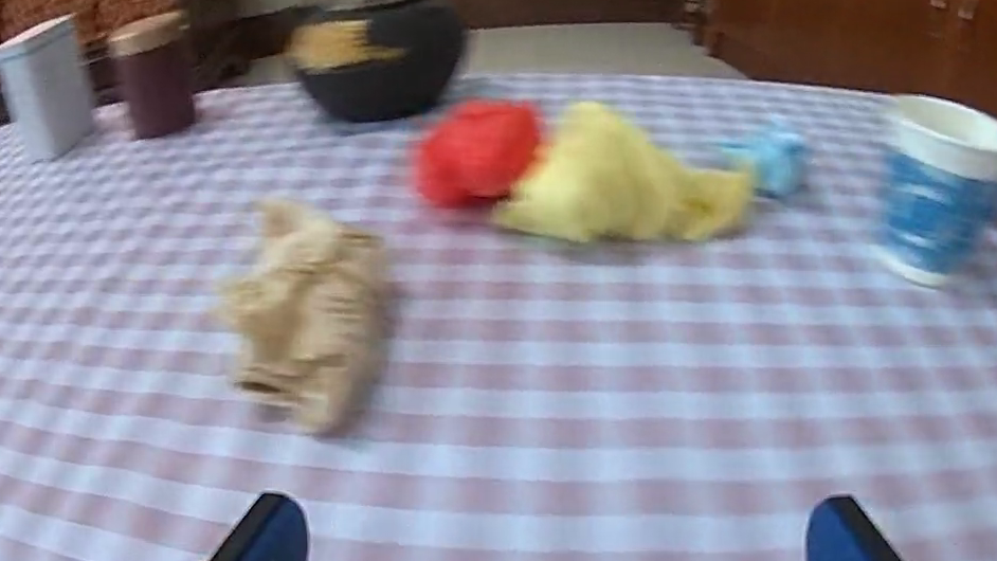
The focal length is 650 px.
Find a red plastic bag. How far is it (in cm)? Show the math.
Location: (483, 147)
Edges: (469, 102), (486, 200)
Span in pixels = sqrt((486 - 469)^2 + (200 - 102)^2) = 99 px
Physical span: about 5.1 cm
Depth = focal length * physical span / span in pixels = 650 * 5.1 / 99 = 33.5 cm
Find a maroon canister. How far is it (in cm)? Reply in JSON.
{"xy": [147, 52], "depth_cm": 43.8}
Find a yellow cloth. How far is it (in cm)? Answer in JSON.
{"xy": [600, 181], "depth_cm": 29.9}
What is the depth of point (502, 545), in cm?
19.3
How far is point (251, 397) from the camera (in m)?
0.244
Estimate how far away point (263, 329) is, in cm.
21.8
